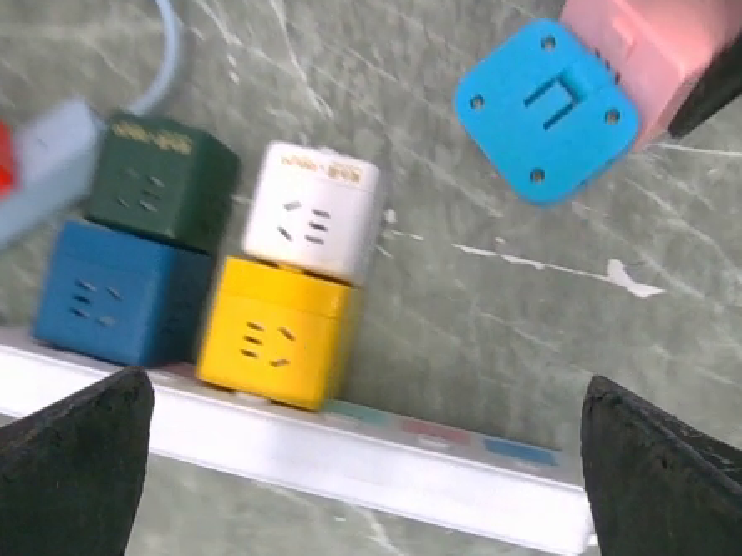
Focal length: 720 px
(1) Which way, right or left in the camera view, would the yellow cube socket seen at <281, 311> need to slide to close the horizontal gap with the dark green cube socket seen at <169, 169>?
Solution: left
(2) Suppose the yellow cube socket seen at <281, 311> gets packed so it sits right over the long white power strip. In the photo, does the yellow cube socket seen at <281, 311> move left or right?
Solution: right
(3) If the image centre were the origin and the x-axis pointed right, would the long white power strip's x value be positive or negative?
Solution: positive
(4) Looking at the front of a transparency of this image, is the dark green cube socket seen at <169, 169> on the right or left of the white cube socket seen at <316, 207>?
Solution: left
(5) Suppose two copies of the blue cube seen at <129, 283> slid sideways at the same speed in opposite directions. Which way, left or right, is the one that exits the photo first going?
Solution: left
